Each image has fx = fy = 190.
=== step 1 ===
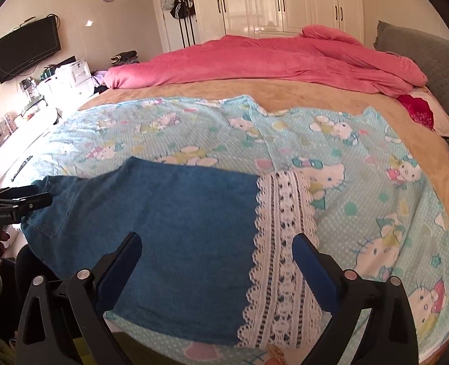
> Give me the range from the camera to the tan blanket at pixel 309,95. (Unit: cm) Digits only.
52.3
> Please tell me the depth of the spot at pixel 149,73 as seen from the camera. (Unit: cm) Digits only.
73.1
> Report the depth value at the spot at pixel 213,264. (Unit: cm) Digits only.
17.4
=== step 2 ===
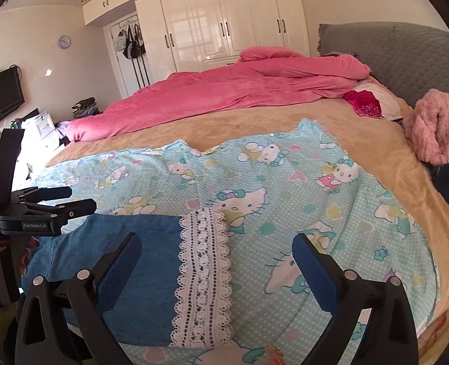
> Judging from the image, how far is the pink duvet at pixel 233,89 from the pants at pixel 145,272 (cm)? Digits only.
79.5
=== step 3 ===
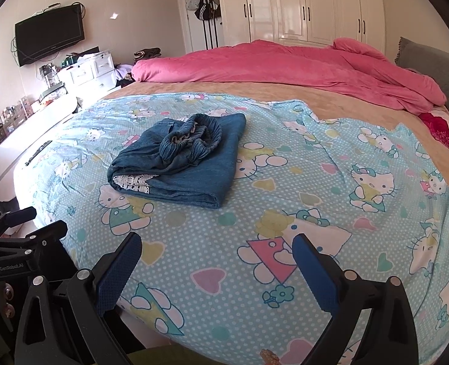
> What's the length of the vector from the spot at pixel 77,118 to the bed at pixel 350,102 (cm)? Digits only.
111.8
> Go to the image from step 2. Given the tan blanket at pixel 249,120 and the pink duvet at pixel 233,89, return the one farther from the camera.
pink duvet
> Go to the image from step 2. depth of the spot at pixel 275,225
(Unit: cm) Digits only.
26.7
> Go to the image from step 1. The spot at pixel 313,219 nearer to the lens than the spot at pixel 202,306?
No
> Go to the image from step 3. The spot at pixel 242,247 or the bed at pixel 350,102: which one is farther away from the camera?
bed at pixel 350,102
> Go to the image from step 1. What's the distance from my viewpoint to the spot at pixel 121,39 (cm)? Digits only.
178.7
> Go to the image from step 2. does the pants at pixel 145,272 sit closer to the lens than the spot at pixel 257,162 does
Yes
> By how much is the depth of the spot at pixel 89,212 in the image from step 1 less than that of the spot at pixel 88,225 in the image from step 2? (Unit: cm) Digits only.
6.7
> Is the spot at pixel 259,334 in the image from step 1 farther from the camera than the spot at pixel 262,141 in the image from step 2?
No
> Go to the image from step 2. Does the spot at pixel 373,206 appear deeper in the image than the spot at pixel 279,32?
No
